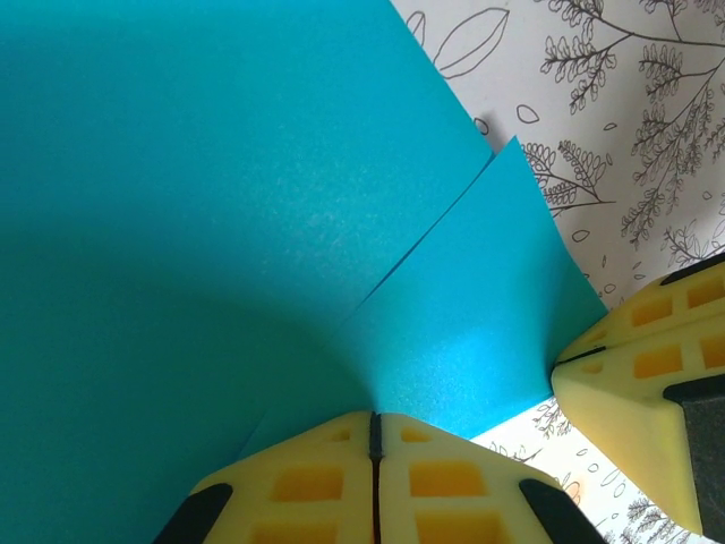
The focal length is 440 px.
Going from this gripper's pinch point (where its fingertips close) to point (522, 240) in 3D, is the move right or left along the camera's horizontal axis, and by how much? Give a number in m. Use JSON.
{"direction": "right", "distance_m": 0.034}

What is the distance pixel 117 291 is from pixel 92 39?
0.113ft

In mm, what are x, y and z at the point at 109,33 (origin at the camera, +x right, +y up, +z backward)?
(-34, 31, -57)

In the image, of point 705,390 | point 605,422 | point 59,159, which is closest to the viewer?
point 59,159

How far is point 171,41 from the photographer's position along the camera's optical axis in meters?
0.061

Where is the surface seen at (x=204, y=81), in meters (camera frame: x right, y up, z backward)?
(-0.024, 0.028, -0.064)

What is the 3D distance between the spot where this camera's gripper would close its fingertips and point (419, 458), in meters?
0.025

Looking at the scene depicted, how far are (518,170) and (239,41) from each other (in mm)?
62

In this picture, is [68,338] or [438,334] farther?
[438,334]

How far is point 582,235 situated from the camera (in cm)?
11.4

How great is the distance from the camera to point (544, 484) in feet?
0.203

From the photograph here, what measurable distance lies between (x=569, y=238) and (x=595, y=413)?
0.141 ft

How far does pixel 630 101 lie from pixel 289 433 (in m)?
0.113

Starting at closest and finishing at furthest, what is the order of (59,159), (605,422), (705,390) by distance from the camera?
(59,159)
(705,390)
(605,422)

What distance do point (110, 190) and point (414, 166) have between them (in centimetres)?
5.1

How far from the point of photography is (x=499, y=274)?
10.1cm

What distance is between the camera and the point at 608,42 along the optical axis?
101mm

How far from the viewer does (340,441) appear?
7.8 cm

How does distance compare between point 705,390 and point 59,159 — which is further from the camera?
point 705,390

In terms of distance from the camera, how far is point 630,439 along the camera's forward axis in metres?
0.096

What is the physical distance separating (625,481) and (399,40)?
0.560ft

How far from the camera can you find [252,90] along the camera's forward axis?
0.220ft

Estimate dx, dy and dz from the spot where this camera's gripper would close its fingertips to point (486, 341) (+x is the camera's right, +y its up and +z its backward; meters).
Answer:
(0.027, 0.018, -0.011)

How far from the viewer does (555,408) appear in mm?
127

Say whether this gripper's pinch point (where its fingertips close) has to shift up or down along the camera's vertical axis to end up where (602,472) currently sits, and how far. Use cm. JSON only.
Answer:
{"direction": "down", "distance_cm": 3.4}

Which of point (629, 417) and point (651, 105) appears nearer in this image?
point (629, 417)

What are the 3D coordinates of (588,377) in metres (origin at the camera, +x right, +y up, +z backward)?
(0.053, -0.025, -0.105)
